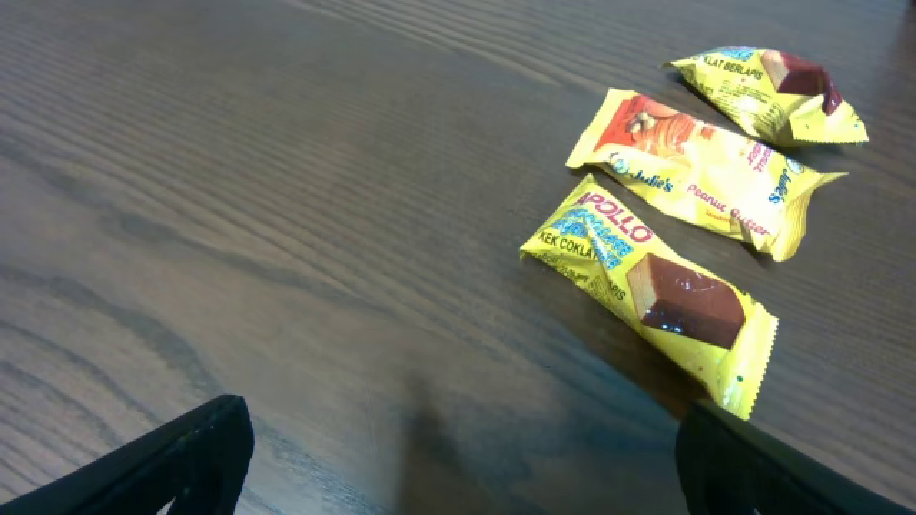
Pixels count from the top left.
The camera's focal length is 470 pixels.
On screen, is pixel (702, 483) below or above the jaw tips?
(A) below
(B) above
(A)
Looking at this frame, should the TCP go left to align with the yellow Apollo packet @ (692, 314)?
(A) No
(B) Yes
(A)
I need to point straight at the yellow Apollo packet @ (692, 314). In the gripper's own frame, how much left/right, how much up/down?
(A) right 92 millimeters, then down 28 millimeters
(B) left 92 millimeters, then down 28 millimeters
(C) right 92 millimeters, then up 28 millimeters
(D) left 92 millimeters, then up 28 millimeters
(A)
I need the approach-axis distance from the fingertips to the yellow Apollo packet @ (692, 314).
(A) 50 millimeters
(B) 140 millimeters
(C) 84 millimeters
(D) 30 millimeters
(C)
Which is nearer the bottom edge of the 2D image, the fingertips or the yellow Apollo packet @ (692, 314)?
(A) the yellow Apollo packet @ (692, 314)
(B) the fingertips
(B)
